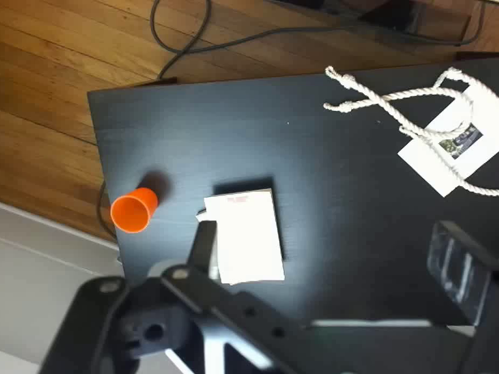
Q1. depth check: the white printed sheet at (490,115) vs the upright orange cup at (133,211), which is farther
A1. upright orange cup

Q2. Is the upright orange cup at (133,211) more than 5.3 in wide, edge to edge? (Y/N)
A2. N

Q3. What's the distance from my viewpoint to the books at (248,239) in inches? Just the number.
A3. 32.6

